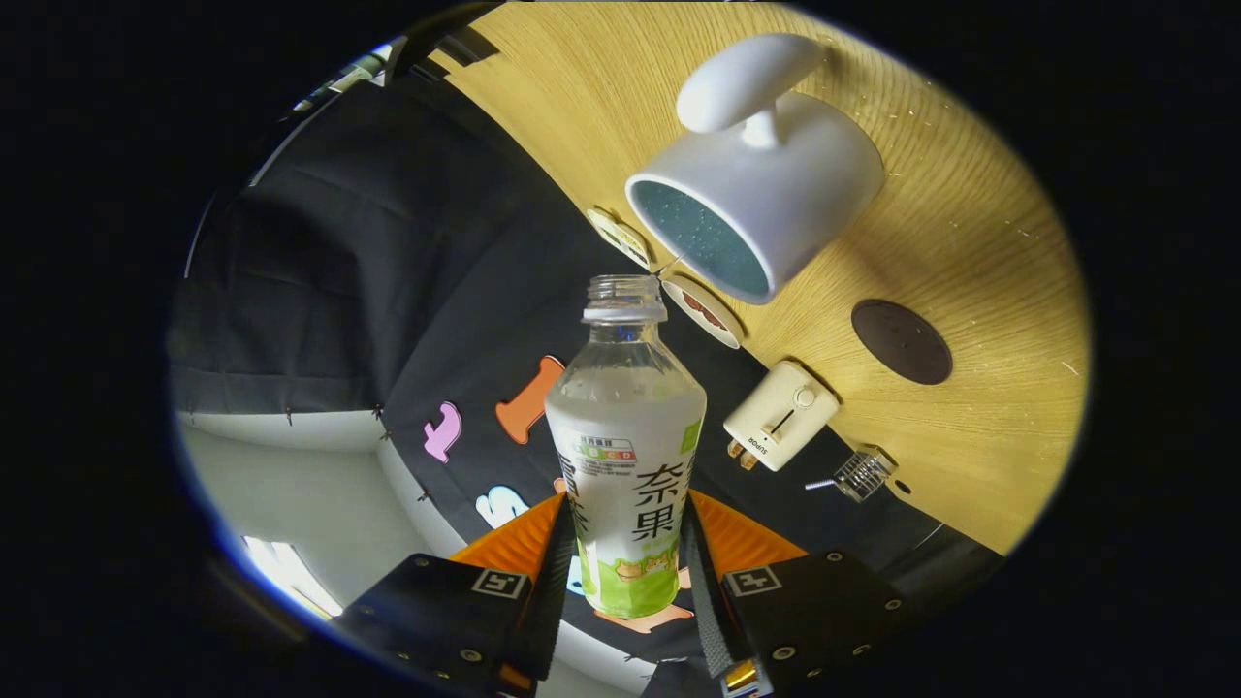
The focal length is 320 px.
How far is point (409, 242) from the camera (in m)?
0.871
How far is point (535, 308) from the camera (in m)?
0.960
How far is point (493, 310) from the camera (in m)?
1.024
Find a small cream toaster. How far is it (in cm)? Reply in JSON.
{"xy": [779, 414], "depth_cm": 44.8}
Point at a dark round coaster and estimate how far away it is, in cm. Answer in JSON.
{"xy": [902, 341], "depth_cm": 19.8}
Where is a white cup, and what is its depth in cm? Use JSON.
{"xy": [766, 189], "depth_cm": 9.0}
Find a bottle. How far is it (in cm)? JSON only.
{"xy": [627, 455], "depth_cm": 9.5}
